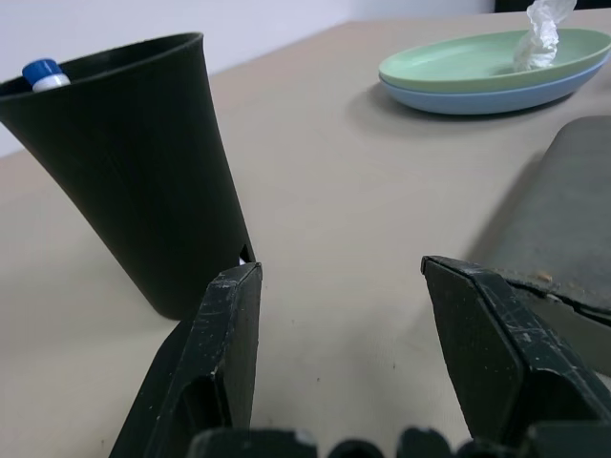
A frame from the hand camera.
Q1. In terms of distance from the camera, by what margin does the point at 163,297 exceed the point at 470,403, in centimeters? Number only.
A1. 10.1

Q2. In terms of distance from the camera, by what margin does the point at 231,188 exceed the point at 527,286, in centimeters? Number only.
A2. 5.0

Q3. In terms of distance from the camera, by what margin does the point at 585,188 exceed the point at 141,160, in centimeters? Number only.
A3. 3.0

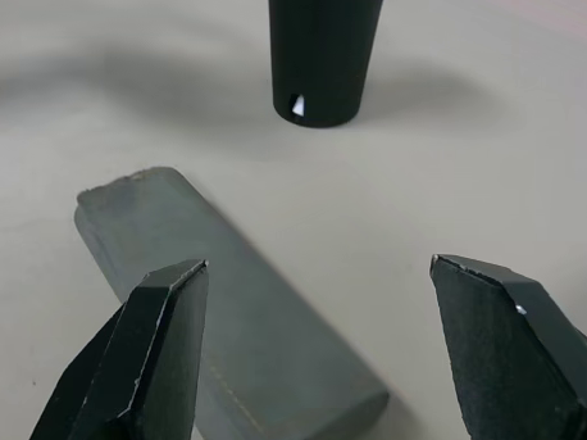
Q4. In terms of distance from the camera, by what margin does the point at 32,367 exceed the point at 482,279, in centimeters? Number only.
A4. 10.2

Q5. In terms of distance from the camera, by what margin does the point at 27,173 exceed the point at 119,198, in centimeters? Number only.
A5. 5.2

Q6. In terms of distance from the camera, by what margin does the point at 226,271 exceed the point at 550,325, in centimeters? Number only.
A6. 12.1

